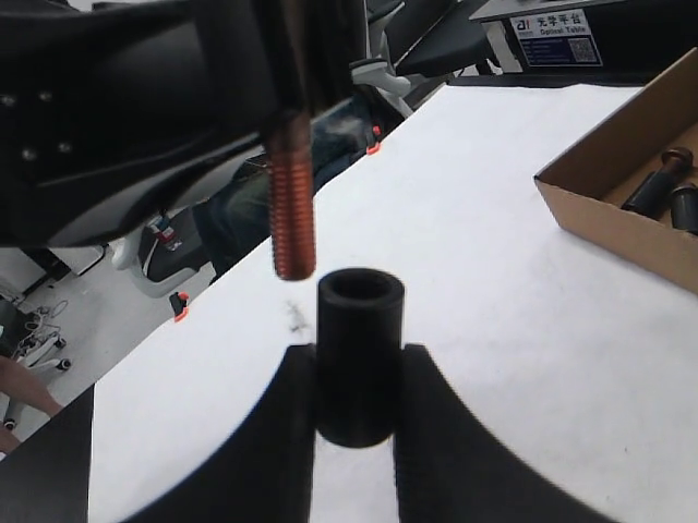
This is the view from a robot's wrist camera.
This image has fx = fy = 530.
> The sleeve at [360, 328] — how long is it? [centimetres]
4 centimetres.
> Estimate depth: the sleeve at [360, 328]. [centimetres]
10 centimetres.
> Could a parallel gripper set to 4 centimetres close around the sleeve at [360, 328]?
Yes.
